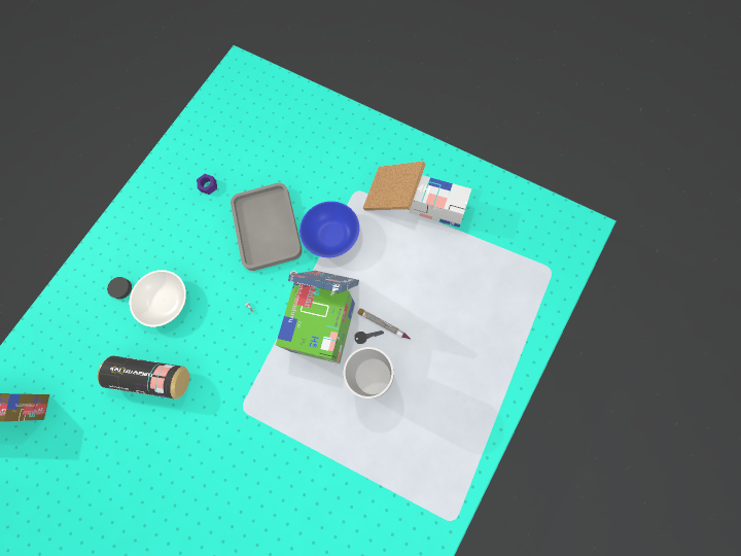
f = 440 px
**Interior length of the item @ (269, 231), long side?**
roughly 5.5 inches

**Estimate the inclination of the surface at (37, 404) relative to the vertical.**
roughly 0°

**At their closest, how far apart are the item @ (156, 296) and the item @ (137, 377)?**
roughly 2.2 inches

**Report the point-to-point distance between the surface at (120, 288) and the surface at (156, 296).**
roughly 2.6 inches

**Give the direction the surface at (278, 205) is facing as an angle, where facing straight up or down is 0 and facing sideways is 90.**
roughly 0°

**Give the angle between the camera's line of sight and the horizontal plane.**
roughly 74°

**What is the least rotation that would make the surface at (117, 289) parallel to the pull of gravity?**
roughly 89°

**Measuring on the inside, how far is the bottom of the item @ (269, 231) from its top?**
roughly 0.4 inches

